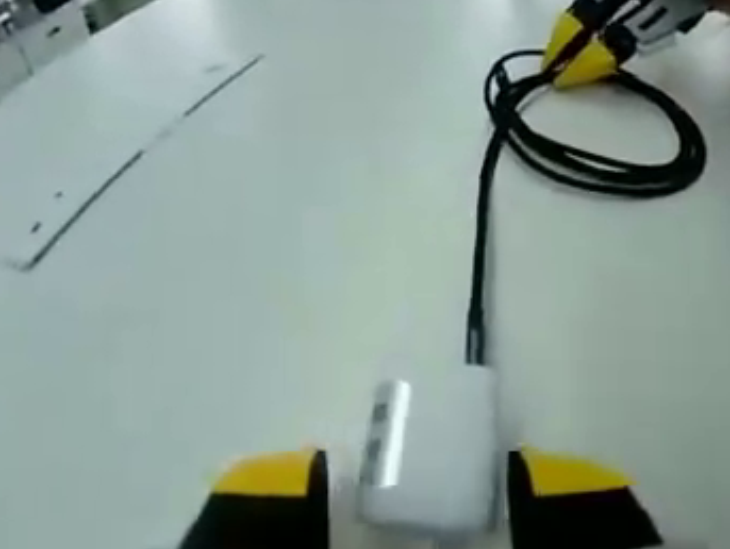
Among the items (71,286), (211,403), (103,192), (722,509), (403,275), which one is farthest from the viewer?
(103,192)

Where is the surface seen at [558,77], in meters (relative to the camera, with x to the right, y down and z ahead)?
(0.134, -0.138, 0.272)

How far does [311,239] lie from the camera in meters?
0.22

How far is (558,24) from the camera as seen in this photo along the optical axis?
0.26 metres

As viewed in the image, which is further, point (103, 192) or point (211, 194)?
point (103, 192)

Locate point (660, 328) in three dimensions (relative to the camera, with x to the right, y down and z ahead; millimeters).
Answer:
(120, 24, 154)

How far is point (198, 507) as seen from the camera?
0.14 metres

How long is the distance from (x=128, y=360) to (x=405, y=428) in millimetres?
141

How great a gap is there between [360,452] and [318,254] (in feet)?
0.32

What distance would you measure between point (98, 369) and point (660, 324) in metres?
0.25

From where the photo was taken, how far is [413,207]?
22.2 centimetres

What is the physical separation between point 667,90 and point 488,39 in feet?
0.57

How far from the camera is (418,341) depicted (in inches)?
6.74

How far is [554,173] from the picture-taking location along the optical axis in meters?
0.22

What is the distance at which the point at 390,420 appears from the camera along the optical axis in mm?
107

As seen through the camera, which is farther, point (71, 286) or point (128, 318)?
point (71, 286)

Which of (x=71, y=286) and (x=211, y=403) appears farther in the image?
(x=71, y=286)

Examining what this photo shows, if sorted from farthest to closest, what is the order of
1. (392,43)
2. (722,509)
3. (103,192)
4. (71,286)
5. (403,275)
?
1. (392,43)
2. (103,192)
3. (71,286)
4. (403,275)
5. (722,509)

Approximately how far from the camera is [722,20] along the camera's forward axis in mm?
429

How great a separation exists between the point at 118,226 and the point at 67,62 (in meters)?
0.65

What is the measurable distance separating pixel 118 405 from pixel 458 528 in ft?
0.49

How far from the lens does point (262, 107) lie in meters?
0.32

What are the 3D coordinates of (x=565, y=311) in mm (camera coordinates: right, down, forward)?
(81, 16, 169)
